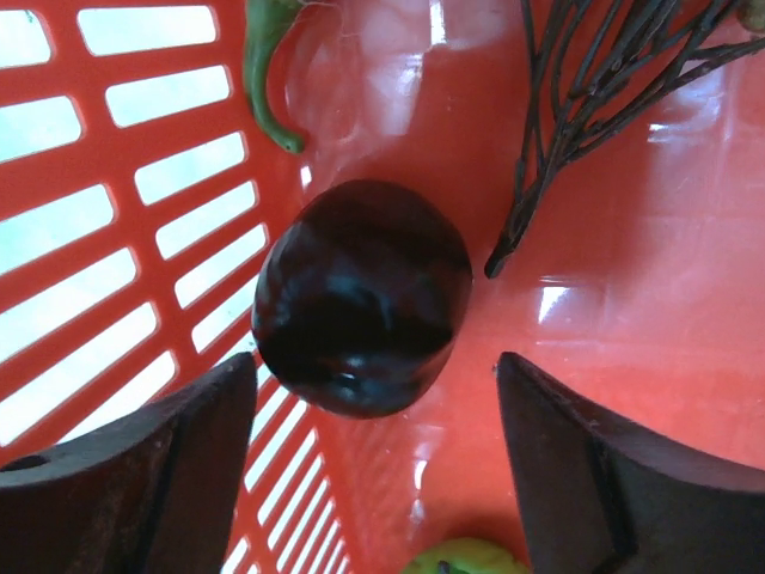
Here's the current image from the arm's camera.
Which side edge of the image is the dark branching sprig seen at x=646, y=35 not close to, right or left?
Left
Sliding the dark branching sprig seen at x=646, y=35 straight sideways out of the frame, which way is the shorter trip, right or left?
Right
